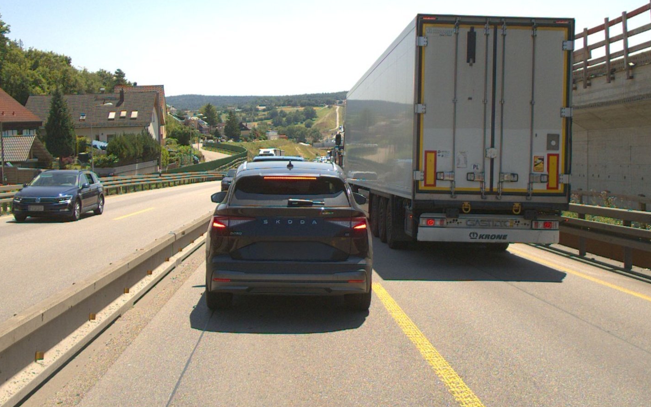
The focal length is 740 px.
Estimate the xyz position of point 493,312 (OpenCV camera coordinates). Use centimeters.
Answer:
(184, 114, 828)

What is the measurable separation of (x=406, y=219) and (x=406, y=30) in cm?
345

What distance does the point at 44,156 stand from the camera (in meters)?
72.2

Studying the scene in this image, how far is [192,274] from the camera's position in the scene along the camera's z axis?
1091 centimetres

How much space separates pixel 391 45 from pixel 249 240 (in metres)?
8.58

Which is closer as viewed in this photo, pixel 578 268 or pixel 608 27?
pixel 578 268

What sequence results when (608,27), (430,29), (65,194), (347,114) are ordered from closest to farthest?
1. (430,29)
2. (608,27)
3. (65,194)
4. (347,114)

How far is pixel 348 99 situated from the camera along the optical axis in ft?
83.4

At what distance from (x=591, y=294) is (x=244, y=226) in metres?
5.00

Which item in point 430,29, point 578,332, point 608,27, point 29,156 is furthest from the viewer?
point 29,156

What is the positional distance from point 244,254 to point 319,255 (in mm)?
731

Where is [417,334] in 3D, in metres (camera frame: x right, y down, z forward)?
(0.87, 1.18, 7.10)

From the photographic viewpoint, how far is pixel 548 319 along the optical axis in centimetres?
790

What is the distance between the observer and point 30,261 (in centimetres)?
1259

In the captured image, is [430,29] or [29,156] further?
[29,156]

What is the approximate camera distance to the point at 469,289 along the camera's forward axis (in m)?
9.81

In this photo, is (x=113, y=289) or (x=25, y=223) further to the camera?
(x=25, y=223)

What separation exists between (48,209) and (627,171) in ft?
57.3

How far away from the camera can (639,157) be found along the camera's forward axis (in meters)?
21.9

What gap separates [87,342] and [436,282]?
5494 mm

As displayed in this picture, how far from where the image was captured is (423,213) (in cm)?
1210

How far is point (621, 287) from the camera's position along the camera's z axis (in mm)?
10327

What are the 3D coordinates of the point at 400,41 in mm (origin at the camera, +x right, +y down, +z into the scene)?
(1404, -2871, 13786)
